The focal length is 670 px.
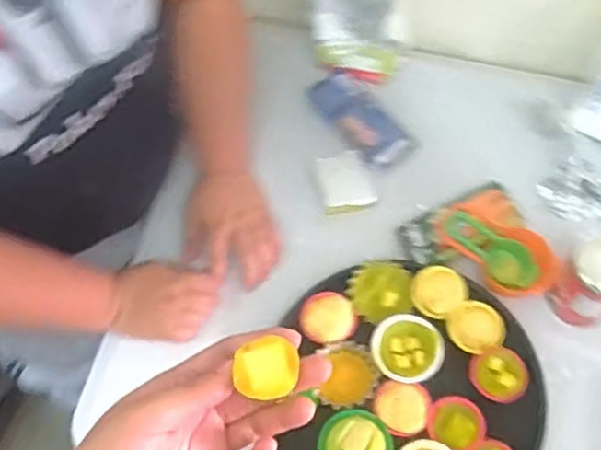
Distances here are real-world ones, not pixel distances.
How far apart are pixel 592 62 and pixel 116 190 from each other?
0.534 metres

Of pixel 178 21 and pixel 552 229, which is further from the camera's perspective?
pixel 552 229

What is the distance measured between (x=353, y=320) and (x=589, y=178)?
0.308 metres

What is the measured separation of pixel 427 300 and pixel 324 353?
0.123 m

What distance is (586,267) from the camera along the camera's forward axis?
64.2 cm

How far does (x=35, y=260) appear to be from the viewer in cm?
67.7

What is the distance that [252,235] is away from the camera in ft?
2.400

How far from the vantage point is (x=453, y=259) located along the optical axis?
72.4 cm

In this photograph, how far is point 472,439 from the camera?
0.640 meters

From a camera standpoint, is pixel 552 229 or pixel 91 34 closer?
pixel 91 34

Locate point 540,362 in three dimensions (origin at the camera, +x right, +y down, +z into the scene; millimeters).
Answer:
(256, 146, 694)

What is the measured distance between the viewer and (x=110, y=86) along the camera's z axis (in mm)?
562

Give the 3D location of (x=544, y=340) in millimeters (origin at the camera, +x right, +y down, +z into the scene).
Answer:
(264, 125, 704)

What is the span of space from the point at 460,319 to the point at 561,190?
0.202 meters

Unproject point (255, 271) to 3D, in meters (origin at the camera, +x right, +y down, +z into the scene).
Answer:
(-0.049, 0.050, 0.731)

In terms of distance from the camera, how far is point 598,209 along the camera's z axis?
73.7cm

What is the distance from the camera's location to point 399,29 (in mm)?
767

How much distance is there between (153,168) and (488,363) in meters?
0.405

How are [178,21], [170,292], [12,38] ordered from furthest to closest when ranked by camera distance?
[170,292] > [178,21] > [12,38]

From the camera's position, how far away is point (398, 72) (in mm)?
830

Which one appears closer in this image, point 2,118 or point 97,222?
point 2,118

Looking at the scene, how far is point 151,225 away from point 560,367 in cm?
47.9

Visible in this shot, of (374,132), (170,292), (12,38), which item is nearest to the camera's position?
(12,38)
